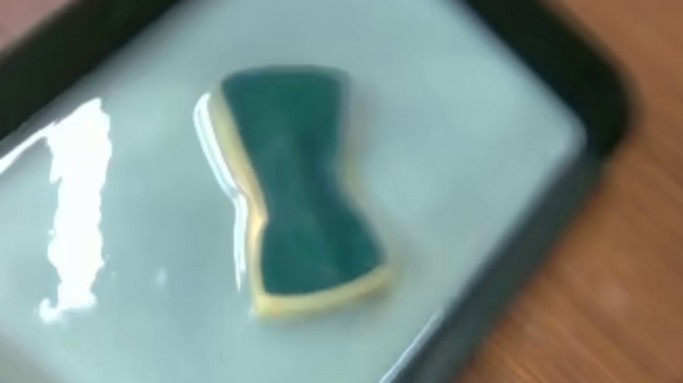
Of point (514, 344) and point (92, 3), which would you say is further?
point (514, 344)

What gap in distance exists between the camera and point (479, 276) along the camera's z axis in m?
0.285

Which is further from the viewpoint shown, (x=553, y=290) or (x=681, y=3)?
(x=681, y=3)

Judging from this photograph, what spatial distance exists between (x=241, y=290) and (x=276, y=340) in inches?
0.94

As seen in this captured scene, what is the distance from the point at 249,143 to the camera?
25.9cm

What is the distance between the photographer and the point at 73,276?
25.9cm

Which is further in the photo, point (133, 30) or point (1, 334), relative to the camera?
point (133, 30)

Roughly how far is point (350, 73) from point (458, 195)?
0.072m

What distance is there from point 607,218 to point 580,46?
0.269 feet

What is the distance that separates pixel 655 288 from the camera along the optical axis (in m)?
0.305

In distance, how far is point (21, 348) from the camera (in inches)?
9.80

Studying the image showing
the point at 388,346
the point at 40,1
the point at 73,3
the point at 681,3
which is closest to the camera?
the point at 73,3

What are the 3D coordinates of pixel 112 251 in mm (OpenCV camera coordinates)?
(-86, 23, 264)

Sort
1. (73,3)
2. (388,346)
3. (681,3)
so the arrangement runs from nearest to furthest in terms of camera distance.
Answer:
(73,3) → (388,346) → (681,3)

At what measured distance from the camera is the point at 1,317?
9.87 inches

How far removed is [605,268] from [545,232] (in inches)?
1.43

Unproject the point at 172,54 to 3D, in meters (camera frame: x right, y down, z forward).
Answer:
(-0.068, -0.056, 0.291)

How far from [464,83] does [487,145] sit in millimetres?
31

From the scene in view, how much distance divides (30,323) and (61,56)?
9.8cm

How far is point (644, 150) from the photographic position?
0.326 m

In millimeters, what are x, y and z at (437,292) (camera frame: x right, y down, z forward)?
(41, 43, 281)

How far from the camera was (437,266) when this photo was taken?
284 millimetres

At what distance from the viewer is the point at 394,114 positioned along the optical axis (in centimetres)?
30.1
